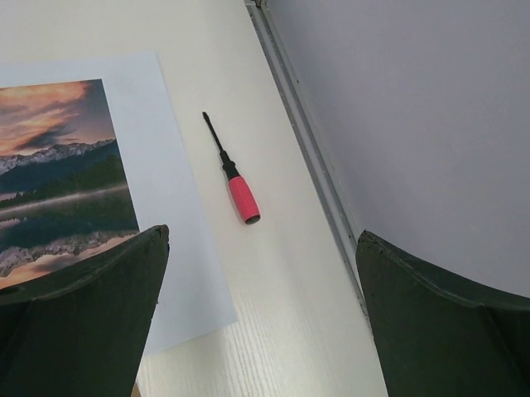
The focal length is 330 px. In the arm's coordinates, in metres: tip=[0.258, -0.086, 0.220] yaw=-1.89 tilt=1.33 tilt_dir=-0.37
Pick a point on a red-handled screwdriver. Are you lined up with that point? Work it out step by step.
Red-handled screwdriver: pixel (241, 194)
Spot straight below the gripper: (219, 301)
Offset right in the image ≈ 0.015 m
Offset up in the image ≈ 0.113 m
Image right, in the arm's axes = (cos(yaw), sin(yaw)) = (cos(-1.89), sin(-1.89)) = (-0.314, -0.949)
Image up, in the arm's axes = (-sin(yaw), cos(yaw)) = (0.949, -0.314)
Move = offset right × image right + offset up × image up = 0.015 × (-0.314, -0.949) + 0.113 × (0.949, -0.314) = (0.103, -0.050) m
New position = tip + move = (0.258, -0.086) + (0.103, -0.050) = (0.361, -0.136) m
Distance to move = √(0.103² + (-0.050)²) = 0.114 m
Lined up (within 0.02 m)? 0.114 ≥ 0.02, so no
